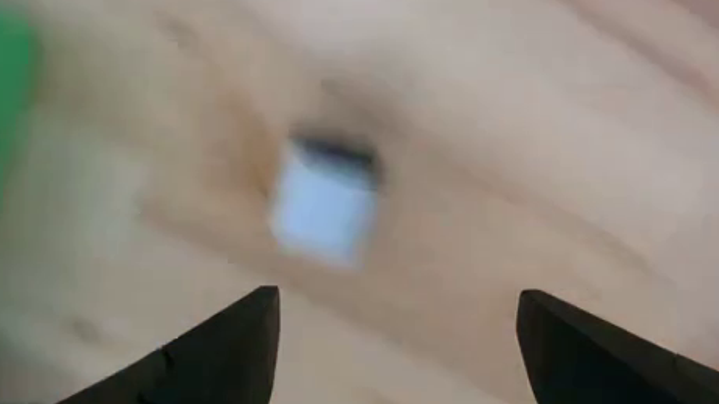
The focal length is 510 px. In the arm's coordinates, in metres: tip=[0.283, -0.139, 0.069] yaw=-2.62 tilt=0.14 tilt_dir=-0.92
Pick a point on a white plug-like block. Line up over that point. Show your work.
White plug-like block: at (326, 186)
Going straight down, the gripper lands at: (387, 227)
Gap right in the image ≈ -0.020 m
Gap up in the image ≈ 0.020 m
Image right, in the arm's axes = (cos(yaw), sin(yaw)) = (cos(-2.62), sin(-2.62)) = (-0.867, -0.498)
Image up, in the arm's axes = (-sin(yaw), cos(yaw)) = (0.498, -0.867)
Move = gap right × image right + gap up × image up = -0.020 × (-0.867, -0.498) + 0.020 × (0.498, -0.867) = (0.027, -0.007) m
New position = tip + move = (0.283, -0.139) + (0.027, -0.007) = (0.310, -0.146) m
Length of the move = √(0.027² + (-0.007)²) = 0.028 m
Lined up before moving (within 0.02 m)? 0.028 ≥ 0.02, so no
